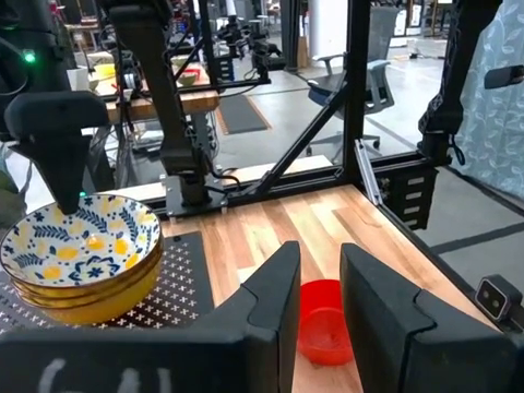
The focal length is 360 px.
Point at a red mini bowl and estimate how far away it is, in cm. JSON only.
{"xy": [324, 344], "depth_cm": 47.0}
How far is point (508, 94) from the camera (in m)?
2.168
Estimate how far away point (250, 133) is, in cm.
354.2
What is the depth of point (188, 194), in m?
0.753
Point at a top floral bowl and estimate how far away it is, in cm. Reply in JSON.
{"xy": [74, 250], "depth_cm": 34.1}
